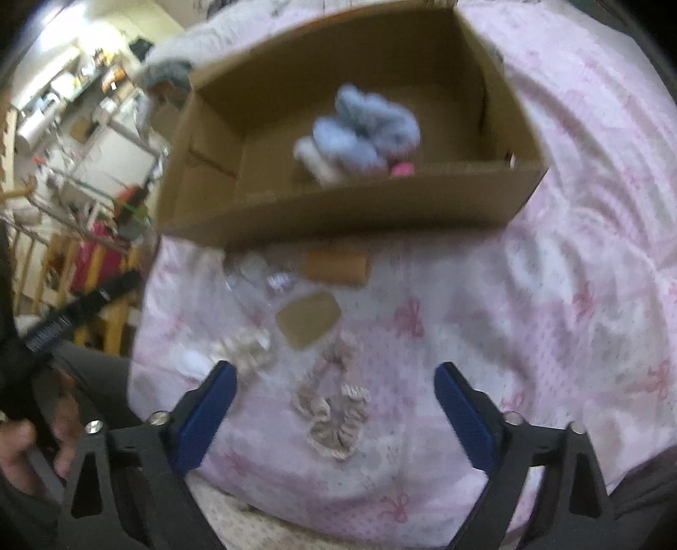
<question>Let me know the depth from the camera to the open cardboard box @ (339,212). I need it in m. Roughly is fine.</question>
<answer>0.15</answer>
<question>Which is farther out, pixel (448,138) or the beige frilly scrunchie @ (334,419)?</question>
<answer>pixel (448,138)</answer>
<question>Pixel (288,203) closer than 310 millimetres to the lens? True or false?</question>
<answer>True.</answer>
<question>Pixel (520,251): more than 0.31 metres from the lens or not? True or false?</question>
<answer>False.</answer>
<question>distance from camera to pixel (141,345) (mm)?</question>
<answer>263</answer>
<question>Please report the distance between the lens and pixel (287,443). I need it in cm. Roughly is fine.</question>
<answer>16</answer>
